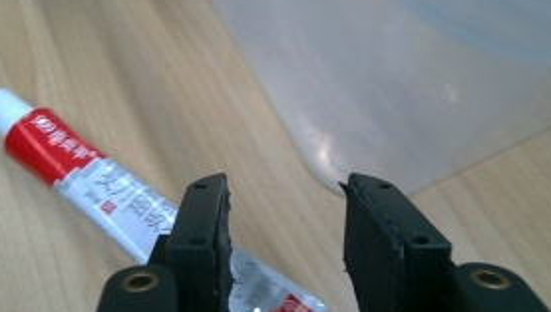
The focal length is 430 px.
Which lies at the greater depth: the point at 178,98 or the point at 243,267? point at 178,98
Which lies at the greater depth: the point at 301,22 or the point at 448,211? point at 301,22
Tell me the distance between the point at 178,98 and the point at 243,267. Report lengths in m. 0.076
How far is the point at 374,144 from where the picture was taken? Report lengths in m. 0.176
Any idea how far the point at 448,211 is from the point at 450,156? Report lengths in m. 0.024
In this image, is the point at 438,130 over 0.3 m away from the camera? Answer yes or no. no
